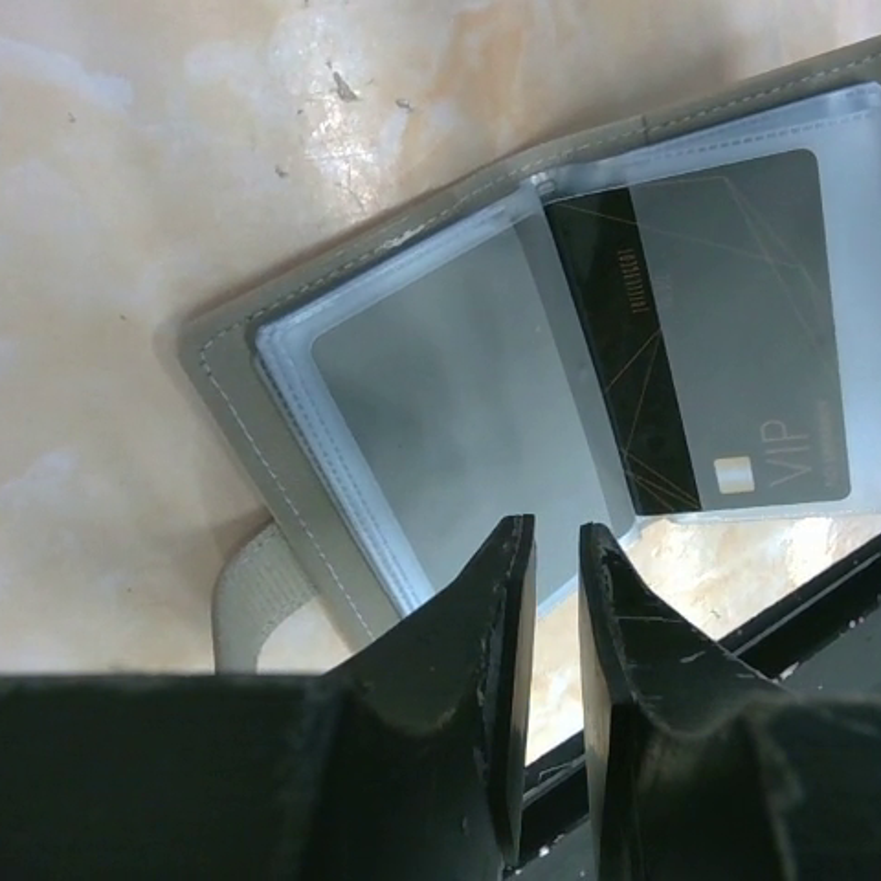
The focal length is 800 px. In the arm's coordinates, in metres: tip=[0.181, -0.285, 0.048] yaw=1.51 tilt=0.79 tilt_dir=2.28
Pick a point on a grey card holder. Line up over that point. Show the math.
Grey card holder: pixel (610, 344)
Spot straight below the gripper: (477, 496)
Error right in the picture ≈ 0.032 m
Error up in the picture ≈ 0.030 m
Picture right, in the arm's axes = (cos(yaw), sin(yaw)) = (cos(1.51), sin(1.51)) = (0.061, 0.998)
Picture up, in the arm's axes = (-sin(yaw), cos(yaw)) = (-0.998, 0.061)
Move = error right × picture right + error up × picture up = 0.032 × (0.061, 0.998) + 0.030 × (-0.998, 0.061) = (-0.028, 0.034) m
Goal = tip + move = (0.181, -0.285) + (-0.028, 0.034) = (0.153, -0.251) m
Distance to move = √((-0.028)² + 0.034²) = 0.044 m
Already lined up (within 0.02 m)? 0.044 ≥ 0.02, so no
